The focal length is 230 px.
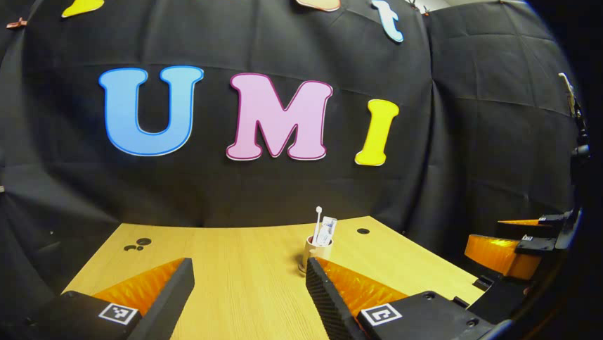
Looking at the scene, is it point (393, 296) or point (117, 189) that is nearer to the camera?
point (393, 296)

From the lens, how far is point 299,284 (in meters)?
0.485

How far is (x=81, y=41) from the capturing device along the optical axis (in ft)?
0.955

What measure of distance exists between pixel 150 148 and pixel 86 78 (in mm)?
315

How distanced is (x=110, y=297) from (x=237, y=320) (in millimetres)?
366

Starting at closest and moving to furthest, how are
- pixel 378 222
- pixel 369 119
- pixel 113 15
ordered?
pixel 113 15, pixel 369 119, pixel 378 222

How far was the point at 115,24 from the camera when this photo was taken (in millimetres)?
328

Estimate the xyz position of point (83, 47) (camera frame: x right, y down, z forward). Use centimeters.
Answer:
(-57.4, -39.6, 30.4)

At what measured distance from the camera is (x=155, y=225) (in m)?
0.591

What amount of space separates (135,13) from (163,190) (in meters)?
0.612

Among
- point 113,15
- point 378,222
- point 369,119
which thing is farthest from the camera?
point 378,222

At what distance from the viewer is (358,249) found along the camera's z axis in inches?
26.62

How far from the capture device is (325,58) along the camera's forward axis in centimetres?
60.3

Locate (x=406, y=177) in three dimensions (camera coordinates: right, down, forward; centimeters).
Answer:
(45.2, 4.0, 88.8)

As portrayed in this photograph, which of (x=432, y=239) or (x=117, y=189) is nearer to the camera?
(x=117, y=189)

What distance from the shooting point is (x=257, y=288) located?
1.452ft

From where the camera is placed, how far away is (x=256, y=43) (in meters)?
0.518

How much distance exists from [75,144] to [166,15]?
49.4 centimetres

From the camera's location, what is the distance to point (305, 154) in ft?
2.212

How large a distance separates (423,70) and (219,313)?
113.0 cm

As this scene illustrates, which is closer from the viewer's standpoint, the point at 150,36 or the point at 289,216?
the point at 150,36

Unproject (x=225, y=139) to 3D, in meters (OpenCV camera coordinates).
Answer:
(-0.203, -0.096, 0.578)

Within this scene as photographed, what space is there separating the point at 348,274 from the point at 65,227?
791mm
